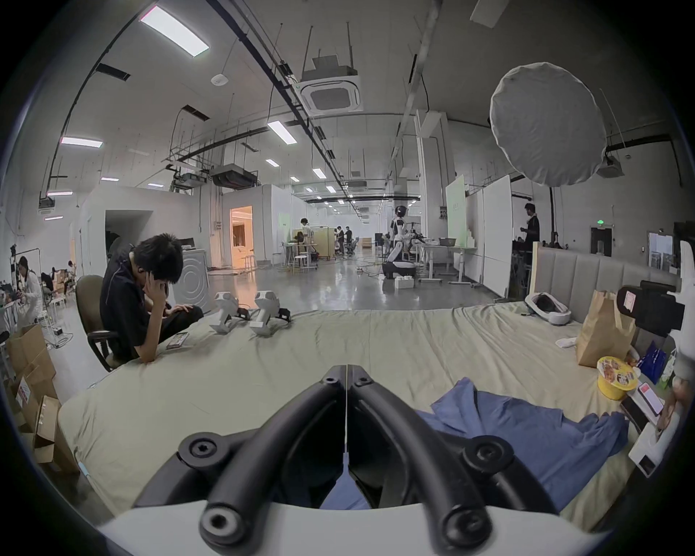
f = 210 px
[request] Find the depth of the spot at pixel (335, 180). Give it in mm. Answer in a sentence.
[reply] Measured from the camera, the spot at pixel (335, 180) is 7131 millimeters away.
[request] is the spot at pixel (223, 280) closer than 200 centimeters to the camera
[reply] no
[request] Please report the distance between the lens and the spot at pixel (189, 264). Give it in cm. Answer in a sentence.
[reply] In camera coordinates, the spot at pixel (189, 264) has a depth of 197.4 centimeters.
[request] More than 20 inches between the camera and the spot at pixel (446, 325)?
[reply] yes
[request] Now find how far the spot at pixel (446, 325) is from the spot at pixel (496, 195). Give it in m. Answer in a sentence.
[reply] A straight line from the spot at pixel (496, 195) to the spot at pixel (446, 325) would be 2.855 meters long.
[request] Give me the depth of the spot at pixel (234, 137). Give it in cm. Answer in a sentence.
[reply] The spot at pixel (234, 137) appears at a camera distance of 391.2 centimeters.
